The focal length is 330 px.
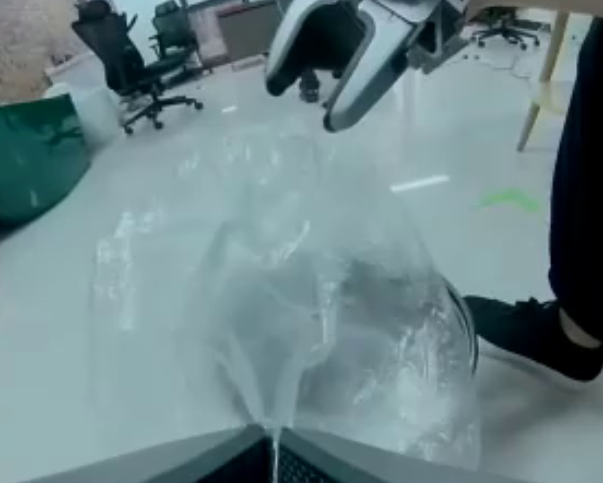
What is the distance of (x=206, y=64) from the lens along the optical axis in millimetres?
4301

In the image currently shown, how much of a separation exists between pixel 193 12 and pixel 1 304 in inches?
181.40

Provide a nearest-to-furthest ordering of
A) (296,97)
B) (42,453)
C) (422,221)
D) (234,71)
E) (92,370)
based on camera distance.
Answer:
(42,453)
(92,370)
(422,221)
(296,97)
(234,71)

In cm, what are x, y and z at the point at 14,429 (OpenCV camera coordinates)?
(-67.4, 43.9, 53.2)

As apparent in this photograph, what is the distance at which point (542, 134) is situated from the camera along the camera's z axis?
3.961 ft

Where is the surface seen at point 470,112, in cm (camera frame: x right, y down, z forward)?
(81.0, -61.9, 147.0)

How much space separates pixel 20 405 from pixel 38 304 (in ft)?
1.36

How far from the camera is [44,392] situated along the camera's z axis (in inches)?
24.14

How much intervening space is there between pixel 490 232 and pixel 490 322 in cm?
34.7

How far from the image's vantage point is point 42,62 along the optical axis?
244.9cm

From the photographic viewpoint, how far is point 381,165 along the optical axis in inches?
46.55

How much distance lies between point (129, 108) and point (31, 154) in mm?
1400

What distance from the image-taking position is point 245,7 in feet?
11.11

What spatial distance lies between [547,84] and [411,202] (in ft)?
1.90

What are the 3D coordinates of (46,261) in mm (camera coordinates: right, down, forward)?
(-1030, 64, 1109)

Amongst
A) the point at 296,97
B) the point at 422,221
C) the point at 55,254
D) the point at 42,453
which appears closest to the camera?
the point at 42,453

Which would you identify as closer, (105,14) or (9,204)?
(9,204)

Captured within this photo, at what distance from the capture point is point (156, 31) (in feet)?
12.19

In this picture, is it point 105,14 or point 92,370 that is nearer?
point 92,370

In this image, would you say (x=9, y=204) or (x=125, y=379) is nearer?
(x=125, y=379)

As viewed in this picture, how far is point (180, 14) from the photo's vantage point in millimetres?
3739

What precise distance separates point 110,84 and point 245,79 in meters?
1.29

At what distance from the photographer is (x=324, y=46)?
266 millimetres
